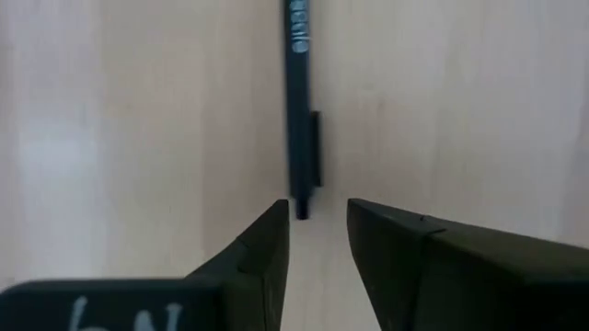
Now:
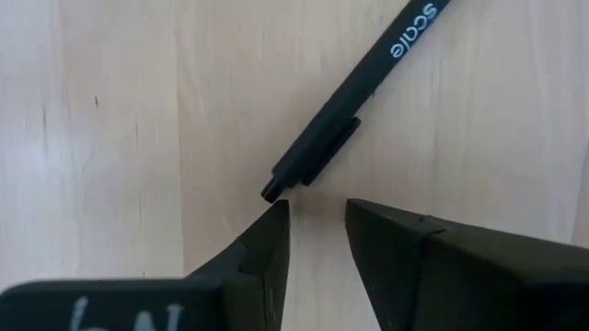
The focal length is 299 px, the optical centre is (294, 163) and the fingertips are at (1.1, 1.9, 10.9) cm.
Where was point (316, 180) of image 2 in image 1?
[326, 179]
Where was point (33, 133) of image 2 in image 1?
[62, 133]
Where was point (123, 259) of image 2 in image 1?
[145, 258]
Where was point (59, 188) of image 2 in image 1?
[84, 186]
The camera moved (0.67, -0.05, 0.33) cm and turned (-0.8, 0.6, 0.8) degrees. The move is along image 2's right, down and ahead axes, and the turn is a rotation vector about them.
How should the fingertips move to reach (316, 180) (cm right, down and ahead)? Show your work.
In image 1: (326, 179)
Lens distortion: small
Corrected for the turn = (326, 179) rotated by (0.8, -0.6, -0.8) degrees = (323, 174)
Shift in x = 323 - 316 = 7 px, too small to triangulate
Depth ≈ 10.8 cm
Right of the camera = (x - centre x) · depth / focal length = (316 - 294) · 10.8 / 299 = 0.8 cm
Down from the camera = (y - centre y) · depth / focal length = (180 - 163) · 10.8 / 299 = 0.6 cm
From the fingertips = (right, down, depth) - fingertips = (0.8, 0.6, 10.8) - (1.1, 1.9, 10.9) = (-0.3, -1.3, -0.1) cm
Between the fingers? maybe
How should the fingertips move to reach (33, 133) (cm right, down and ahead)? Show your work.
In image 1: (62, 133)
Lens distortion: small
Corrected for the turn = (62, 133) rotated by (0.8, -0.6, -0.8) degrees = (56, 132)
Shift in x = 56 - 33 = 23 px
Pixels from centre = 56 - 294 = -238 px
Depth = (focal length · move right - pixels from centre · move ahead) / shift = (299 · 0.67 - (-238) · 0.33) / 23 = (200.33 - (-78.54)) / 23 = 278.87 / 23 = 12.1 cm
Right of the camera = (x - centre x) · depth / focal length = (33 - 294) · 12.1 / 299 = -10.6 cm
Down from the camera = (y - centre y) · depth / focal length = (133 - 163) · 12.1 / 299 = -1.2 cm
From the fingertips = (right, down, depth) - fingertips = (-10.6, -1.2, 12.1) - (1.1, 1.9, 10.9) = (-11.7, -3.1, 1.2) cm
Between the fingers? no
